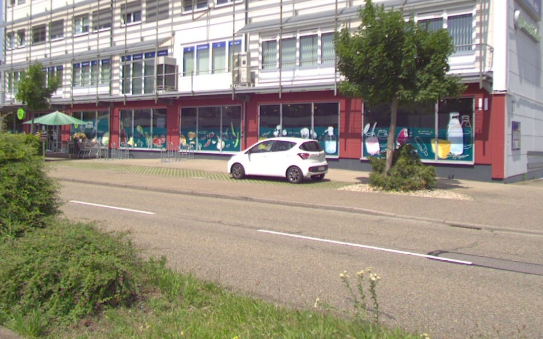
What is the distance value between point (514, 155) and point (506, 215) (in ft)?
30.6

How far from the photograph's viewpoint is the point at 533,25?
21.2m

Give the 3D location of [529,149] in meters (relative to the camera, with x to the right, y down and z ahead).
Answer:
(10.63, -0.86, 21.87)

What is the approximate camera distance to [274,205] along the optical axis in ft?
42.0

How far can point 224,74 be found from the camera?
25.4m

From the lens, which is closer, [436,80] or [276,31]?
[436,80]

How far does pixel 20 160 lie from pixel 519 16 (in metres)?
18.8

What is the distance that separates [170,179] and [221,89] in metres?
8.84

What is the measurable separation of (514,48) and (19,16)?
113ft

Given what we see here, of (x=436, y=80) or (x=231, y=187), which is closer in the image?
(x=436, y=80)

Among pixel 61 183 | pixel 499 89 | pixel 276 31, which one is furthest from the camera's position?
pixel 276 31

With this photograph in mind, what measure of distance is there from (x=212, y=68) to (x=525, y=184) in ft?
49.9

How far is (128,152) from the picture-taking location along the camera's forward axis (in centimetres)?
2969

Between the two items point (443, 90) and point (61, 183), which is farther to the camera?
point (443, 90)

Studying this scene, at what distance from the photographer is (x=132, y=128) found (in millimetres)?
29836

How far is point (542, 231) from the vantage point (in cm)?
975

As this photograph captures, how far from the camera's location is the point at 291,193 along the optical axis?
14.3m

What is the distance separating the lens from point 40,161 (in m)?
5.71

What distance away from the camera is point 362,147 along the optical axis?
21323 millimetres

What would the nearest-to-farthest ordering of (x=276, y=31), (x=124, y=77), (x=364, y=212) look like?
(x=364, y=212) < (x=276, y=31) < (x=124, y=77)

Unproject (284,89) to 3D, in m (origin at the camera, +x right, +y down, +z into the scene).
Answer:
(0.56, -3.40, 21.91)

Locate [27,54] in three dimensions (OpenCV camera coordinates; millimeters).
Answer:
(-18697, -8486, 36636)

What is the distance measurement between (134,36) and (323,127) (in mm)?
13903
